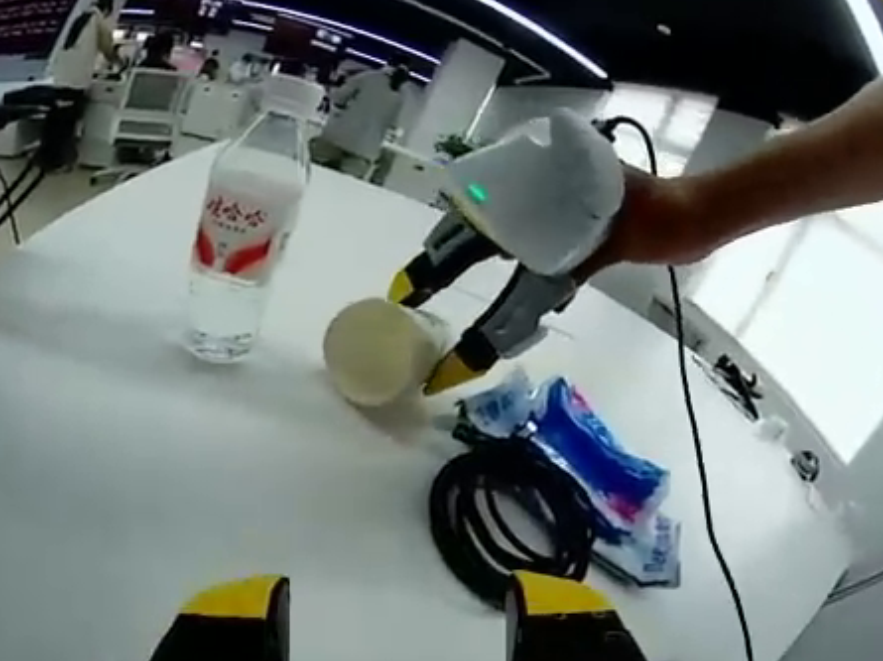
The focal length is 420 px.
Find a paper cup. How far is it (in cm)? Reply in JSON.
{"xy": [381, 348], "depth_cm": 25.9}
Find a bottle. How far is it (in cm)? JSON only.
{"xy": [258, 175], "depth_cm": 18.4}
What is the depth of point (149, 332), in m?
0.247
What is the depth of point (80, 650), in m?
0.100
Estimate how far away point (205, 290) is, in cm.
21.9
